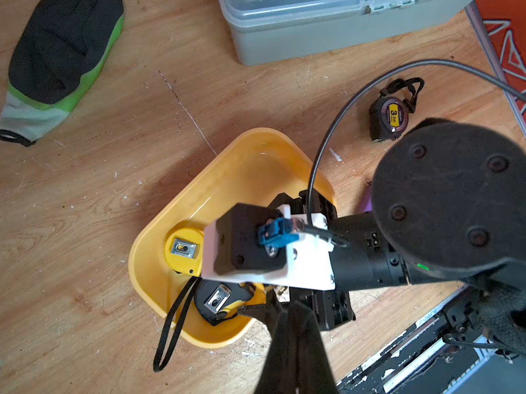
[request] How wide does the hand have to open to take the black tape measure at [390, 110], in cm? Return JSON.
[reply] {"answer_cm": 5.8}
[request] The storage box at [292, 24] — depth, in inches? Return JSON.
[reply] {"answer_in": 11.1}
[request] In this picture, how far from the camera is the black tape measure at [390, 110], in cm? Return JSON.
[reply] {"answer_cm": 36.9}
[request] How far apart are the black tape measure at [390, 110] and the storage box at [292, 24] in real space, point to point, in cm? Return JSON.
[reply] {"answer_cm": 19.2}
